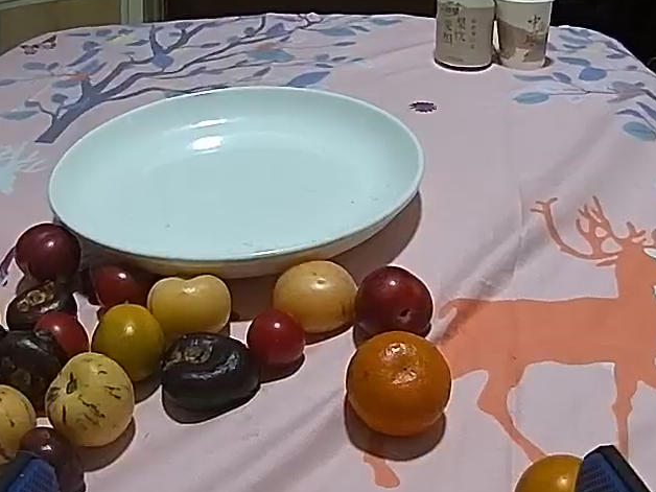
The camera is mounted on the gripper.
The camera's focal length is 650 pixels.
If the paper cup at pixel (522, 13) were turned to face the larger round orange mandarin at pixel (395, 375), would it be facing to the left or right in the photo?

left

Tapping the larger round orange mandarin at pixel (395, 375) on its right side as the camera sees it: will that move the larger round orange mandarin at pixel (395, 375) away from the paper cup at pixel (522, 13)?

yes

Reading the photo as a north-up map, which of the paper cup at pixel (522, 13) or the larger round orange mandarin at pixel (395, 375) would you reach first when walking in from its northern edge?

the paper cup

